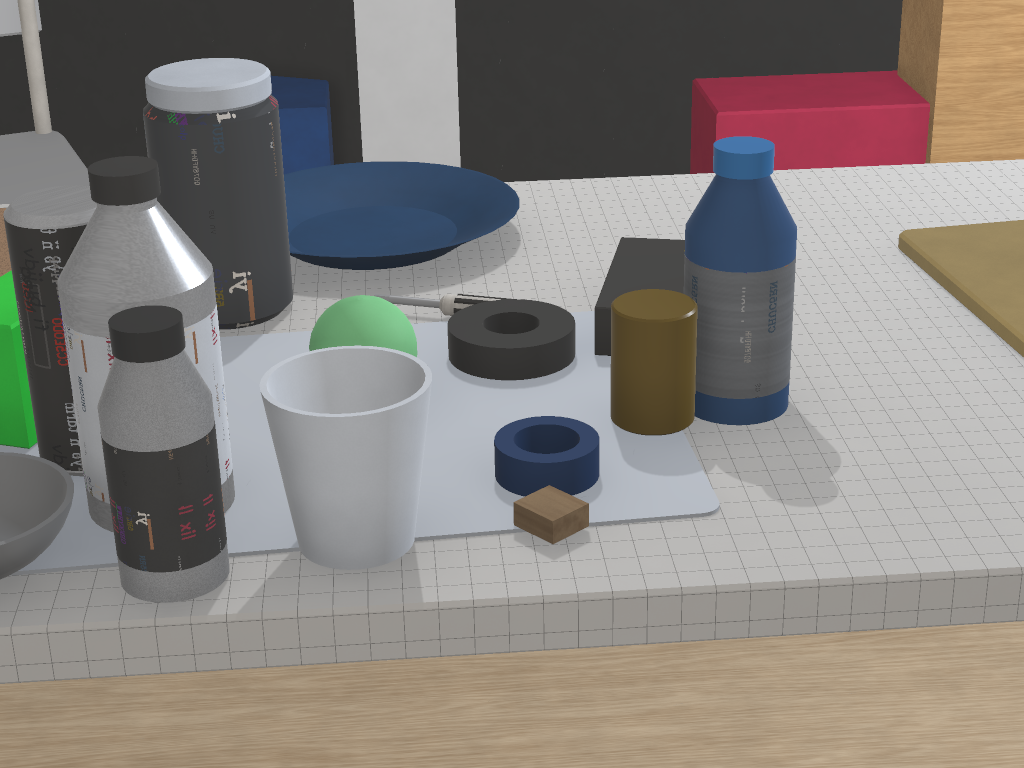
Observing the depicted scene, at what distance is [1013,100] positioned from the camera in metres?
2.459

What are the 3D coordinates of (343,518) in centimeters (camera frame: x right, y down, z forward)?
(-7.2, 5.8, 74.1)

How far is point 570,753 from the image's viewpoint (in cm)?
211.9

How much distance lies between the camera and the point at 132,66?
3937mm

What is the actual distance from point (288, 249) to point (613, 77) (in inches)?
101.35

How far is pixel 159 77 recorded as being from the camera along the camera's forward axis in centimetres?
97.4

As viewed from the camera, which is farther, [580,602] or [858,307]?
[858,307]

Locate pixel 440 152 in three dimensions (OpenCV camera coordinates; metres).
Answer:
(-0.142, -0.460, 3.422)

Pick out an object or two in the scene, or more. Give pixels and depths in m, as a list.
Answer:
- plate (390, 212): 1.189 m
- bottle (741, 287): 0.852 m

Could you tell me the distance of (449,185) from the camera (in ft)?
3.951

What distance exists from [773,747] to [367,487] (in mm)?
1496

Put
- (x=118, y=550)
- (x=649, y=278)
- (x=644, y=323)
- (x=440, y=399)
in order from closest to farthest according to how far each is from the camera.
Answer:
(x=118, y=550)
(x=644, y=323)
(x=440, y=399)
(x=649, y=278)

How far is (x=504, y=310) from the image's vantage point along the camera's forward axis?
38.44 inches

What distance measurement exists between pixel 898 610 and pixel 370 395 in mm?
253

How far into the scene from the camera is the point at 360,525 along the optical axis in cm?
74.3

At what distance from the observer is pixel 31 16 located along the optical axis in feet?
9.582

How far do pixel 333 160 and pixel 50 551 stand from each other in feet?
10.185

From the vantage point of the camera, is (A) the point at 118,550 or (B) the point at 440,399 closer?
(A) the point at 118,550
